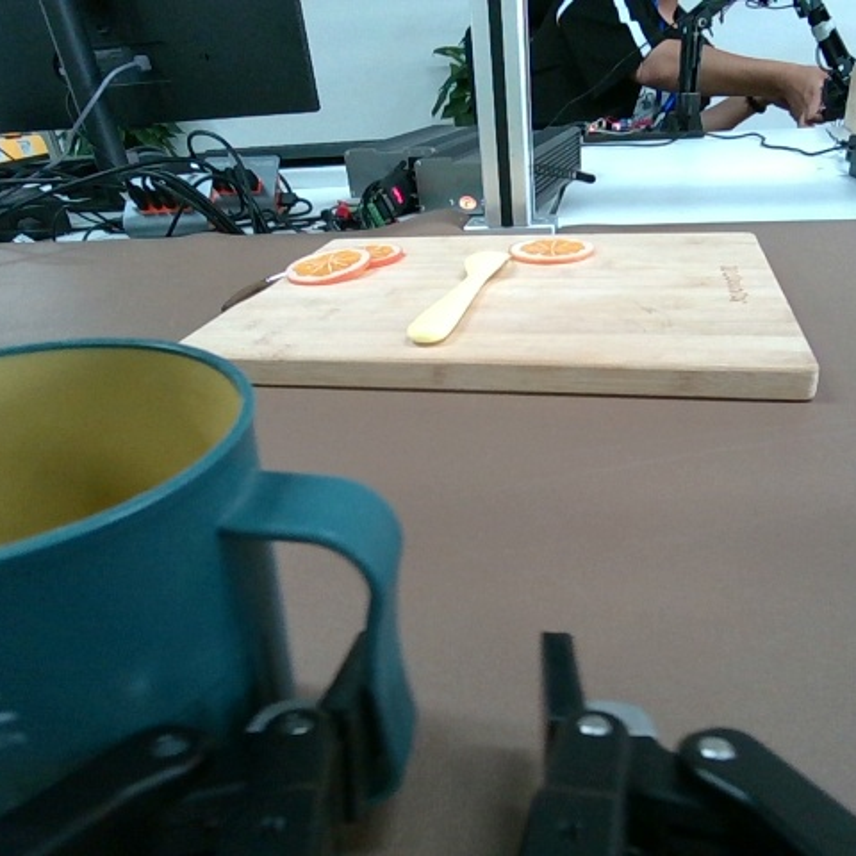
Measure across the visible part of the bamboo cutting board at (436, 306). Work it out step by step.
Physical size ≈ 32.5 cm
Edge pixels: (242, 301), (793, 318)
Apparent size = √((793 - 242)² + (318 - 301)²) = 551 px
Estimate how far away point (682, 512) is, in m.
0.25
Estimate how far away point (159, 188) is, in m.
0.70
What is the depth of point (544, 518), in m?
0.25
